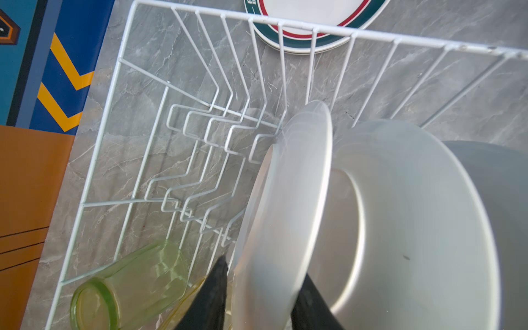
### To put the dish rack at pixel x=215, y=116 where the plate at pixel x=343, y=13 is, should it go right or left in the photo?
right

### Is the claw right of the green tumbler at pixel x=132, y=290?
Yes

### To avoid the green tumbler at pixel x=132, y=290, does the gripper need to move down or up in the image?
up

